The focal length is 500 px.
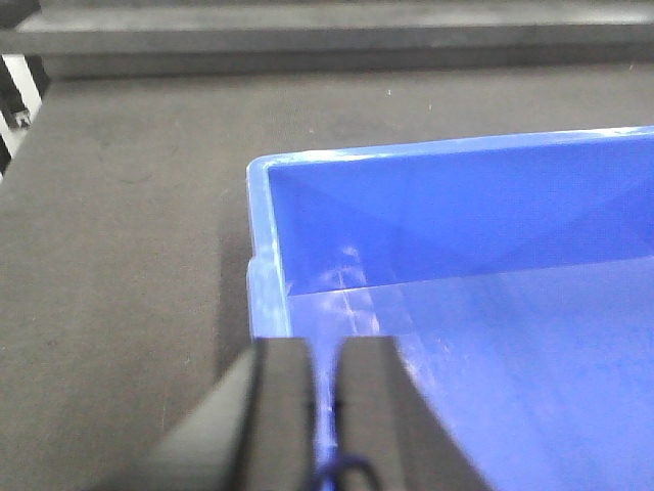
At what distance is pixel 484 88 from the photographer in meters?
0.877

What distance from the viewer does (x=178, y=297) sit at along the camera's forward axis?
20.89 inches

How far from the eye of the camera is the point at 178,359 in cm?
47.4

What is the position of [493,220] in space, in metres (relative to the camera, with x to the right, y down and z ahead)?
(0.170, -0.002, 0.480)

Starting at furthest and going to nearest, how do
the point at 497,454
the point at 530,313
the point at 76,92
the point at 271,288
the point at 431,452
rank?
the point at 76,92 > the point at 530,313 > the point at 497,454 > the point at 271,288 > the point at 431,452

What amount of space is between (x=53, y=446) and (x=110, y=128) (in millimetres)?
487

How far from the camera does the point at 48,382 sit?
453 mm

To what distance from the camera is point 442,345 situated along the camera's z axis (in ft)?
1.513

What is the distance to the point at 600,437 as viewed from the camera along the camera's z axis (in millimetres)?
407

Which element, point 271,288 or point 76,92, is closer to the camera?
point 271,288

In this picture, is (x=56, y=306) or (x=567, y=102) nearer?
(x=56, y=306)

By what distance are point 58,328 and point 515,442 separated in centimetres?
42.1

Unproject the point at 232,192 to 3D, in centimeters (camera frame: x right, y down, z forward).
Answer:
(-10.5, -3.9, 65.8)

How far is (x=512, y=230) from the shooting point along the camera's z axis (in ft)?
1.618

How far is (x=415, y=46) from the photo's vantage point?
912mm

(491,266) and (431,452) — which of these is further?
(491,266)

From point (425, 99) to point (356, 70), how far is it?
0.482ft

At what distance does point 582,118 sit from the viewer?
2.739 ft

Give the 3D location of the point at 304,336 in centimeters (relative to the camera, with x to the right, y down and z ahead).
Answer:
(-0.8, 10.3, 46.1)

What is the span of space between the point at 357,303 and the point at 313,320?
0.158 ft

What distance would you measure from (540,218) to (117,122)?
607mm

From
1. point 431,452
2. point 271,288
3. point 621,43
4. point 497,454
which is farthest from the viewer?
point 621,43

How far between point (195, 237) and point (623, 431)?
1.499ft
